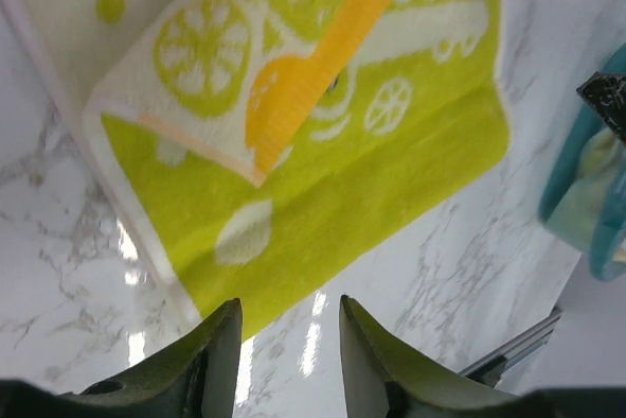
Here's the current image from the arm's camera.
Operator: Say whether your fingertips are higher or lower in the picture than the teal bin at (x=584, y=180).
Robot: In the picture, the fingertips appear lower than the teal bin at (x=584, y=180).
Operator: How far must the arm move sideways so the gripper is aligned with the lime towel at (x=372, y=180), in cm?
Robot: 4.8 cm to the right to line up with the lime towel at (x=372, y=180).
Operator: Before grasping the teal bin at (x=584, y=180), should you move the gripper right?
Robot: yes
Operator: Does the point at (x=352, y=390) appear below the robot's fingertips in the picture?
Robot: Yes.
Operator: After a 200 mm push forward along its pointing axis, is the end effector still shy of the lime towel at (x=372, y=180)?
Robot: no
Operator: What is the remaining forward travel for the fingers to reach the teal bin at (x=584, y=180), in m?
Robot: Something like 0.255 m.
